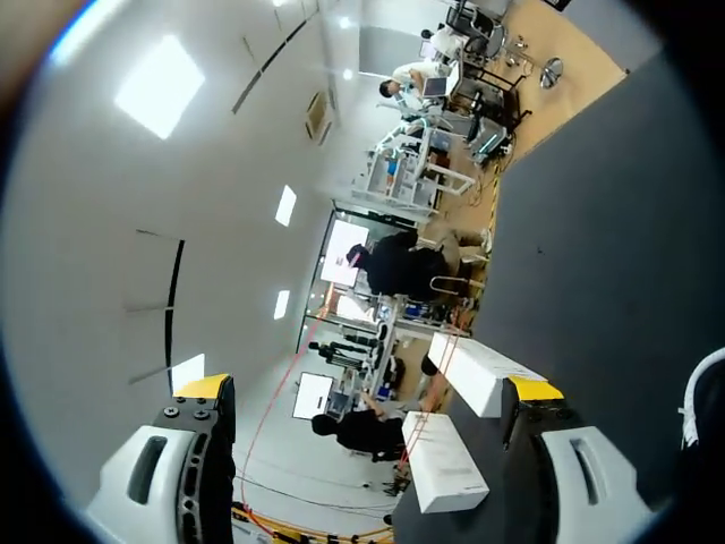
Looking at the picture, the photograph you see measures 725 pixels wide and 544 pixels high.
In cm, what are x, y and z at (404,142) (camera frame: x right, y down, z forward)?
(81.8, -304.0, 471.8)

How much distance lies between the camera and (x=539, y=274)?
1.156ft

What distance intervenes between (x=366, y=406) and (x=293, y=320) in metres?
4.22

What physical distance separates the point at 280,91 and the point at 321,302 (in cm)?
496.9

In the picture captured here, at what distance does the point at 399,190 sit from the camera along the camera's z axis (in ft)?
14.63

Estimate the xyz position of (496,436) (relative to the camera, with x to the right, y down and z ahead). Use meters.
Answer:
(0.232, 0.289, 0.315)

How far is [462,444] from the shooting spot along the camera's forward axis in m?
0.40

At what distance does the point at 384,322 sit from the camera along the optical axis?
6.793 feet

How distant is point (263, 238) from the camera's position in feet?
10.53

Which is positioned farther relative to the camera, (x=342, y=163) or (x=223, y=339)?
(x=342, y=163)

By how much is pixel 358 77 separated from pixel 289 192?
148.50 inches

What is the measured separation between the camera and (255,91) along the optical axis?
167.2cm

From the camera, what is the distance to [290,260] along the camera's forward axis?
4.58 meters

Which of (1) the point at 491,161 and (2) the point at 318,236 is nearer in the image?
(1) the point at 491,161

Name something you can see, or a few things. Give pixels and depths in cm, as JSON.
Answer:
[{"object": "tape", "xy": [444, 355], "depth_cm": 43.8}]

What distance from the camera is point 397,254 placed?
5.472 feet

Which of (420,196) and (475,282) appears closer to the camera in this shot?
(475,282)

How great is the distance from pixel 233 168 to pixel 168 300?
1.44 meters
